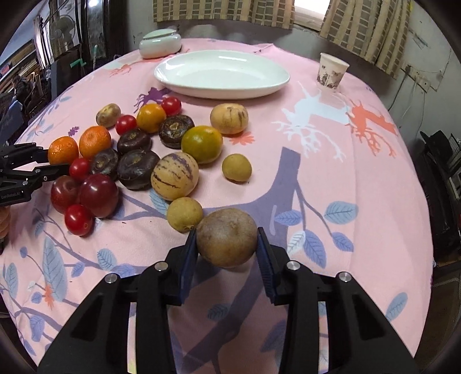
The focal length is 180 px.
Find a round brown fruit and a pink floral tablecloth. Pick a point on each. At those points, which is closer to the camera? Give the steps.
Round brown fruit: at (227, 237), depth ≈ 9.9 cm
Pink floral tablecloth: at (331, 161), depth ≈ 19.0 cm
Compare the depths: 9.9 < 19.0
Answer: round brown fruit
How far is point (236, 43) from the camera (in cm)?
49.4
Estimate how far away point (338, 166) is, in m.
0.185
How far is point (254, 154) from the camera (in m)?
0.190
